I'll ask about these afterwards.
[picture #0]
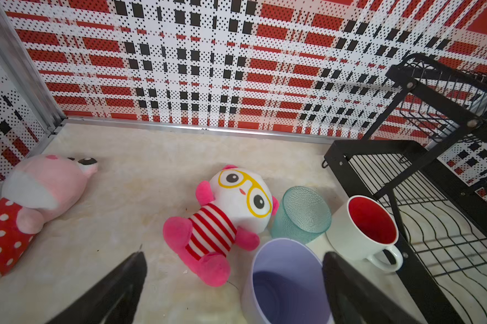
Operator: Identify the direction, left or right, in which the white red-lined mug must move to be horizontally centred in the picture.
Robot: left
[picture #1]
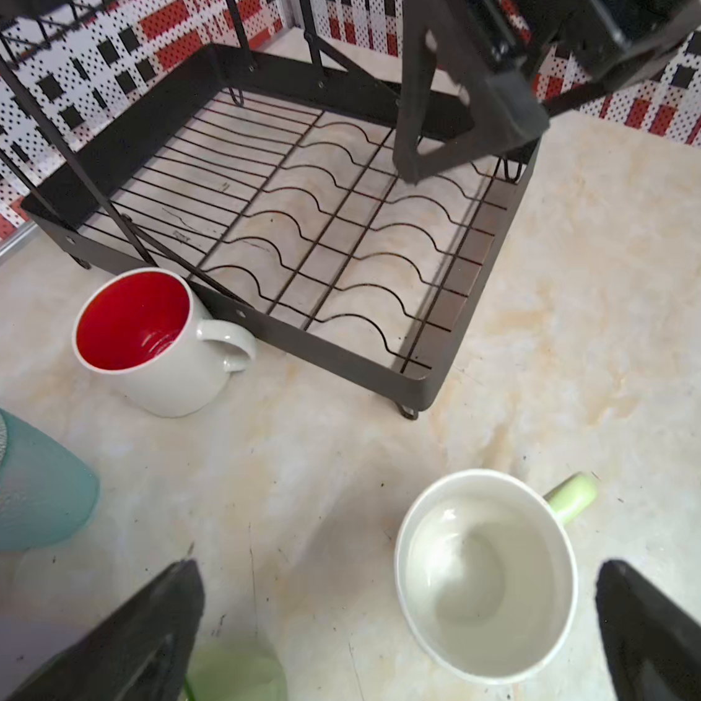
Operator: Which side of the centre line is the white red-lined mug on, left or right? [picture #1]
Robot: left
